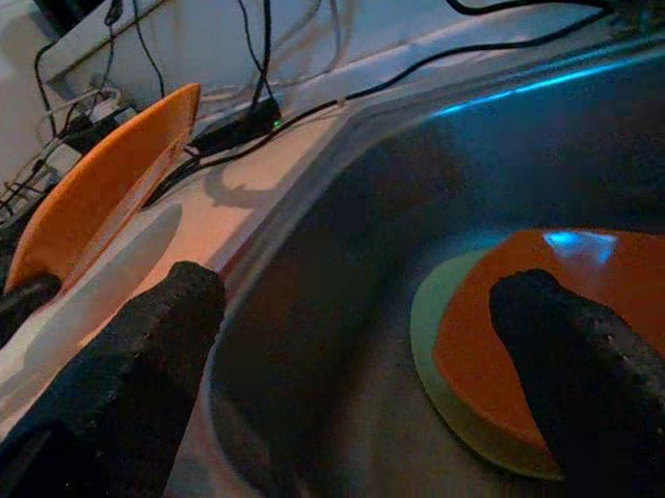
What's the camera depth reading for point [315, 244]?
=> around 36.0 cm
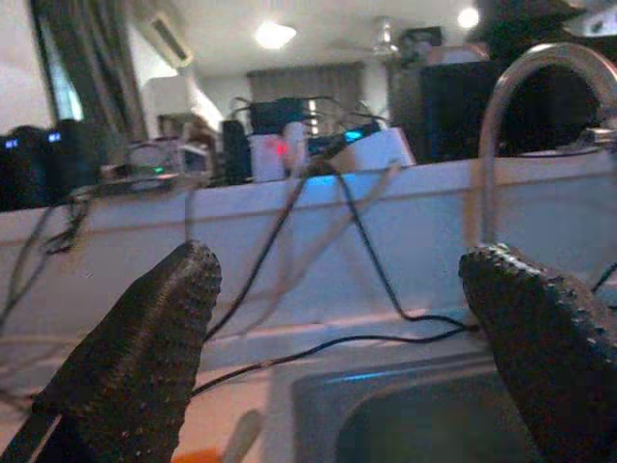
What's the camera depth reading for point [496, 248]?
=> around 9.6 cm
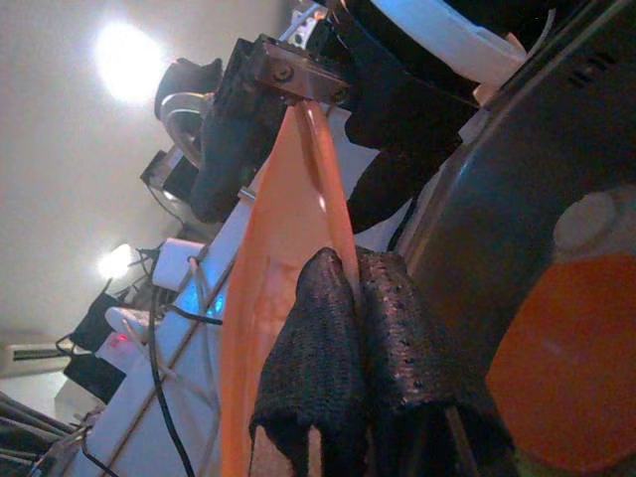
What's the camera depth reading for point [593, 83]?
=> around 40.1 cm
